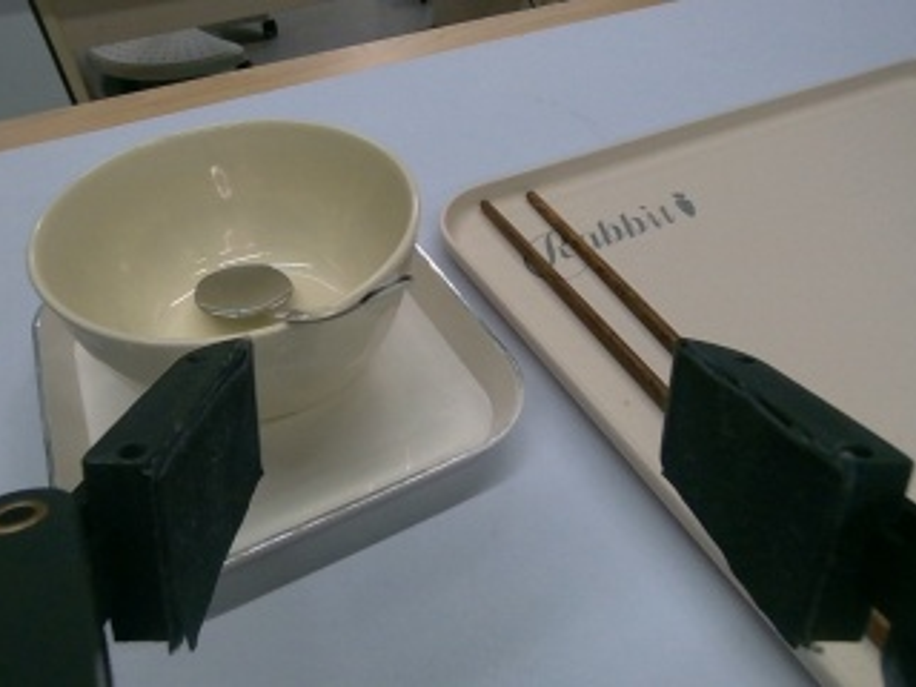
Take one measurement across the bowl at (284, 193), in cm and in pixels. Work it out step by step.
Actual size ≈ 11.8 cm
Opposite edges: (55, 203), (400, 301)
Size in pixels = sqrt((400 - 55)^2 + (301 - 203)^2) = 359 px
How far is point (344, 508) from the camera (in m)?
0.18
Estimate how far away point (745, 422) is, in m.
0.08
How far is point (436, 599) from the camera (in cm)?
17.7
